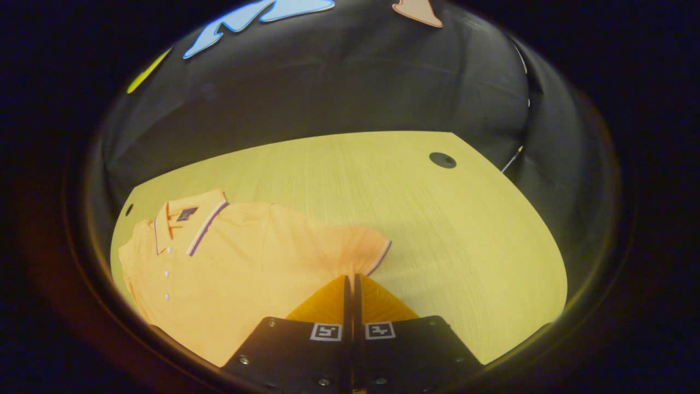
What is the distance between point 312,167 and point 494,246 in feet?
0.927

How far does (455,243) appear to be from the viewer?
162 millimetres

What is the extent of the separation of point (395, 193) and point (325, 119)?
0.811ft

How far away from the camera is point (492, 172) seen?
0.261m

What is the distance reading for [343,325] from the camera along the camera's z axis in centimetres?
7.0

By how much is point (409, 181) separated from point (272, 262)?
0.681 feet

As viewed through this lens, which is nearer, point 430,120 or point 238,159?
point 238,159

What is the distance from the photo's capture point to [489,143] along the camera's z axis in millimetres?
381

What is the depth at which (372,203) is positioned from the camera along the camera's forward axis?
0.670 ft

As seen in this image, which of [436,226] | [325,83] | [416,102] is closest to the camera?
[436,226]

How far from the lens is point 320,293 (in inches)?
4.20

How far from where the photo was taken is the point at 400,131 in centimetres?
36.4

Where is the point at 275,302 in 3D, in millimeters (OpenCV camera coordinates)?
(-67, 102, 121)

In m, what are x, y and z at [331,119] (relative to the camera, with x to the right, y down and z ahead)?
(-0.041, -0.201, 0.336)

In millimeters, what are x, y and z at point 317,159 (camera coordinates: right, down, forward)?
(-54, -77, 273)

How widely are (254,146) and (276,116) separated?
0.304 ft

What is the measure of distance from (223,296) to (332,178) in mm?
217

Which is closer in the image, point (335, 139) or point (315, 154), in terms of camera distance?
point (315, 154)

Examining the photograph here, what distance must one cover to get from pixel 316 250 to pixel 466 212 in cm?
19.0

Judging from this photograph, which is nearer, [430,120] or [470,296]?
[470,296]

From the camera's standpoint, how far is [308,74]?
0.247 meters

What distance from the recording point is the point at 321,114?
32.3 centimetres

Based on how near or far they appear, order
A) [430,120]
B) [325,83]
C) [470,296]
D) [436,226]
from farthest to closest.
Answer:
[430,120]
[325,83]
[436,226]
[470,296]
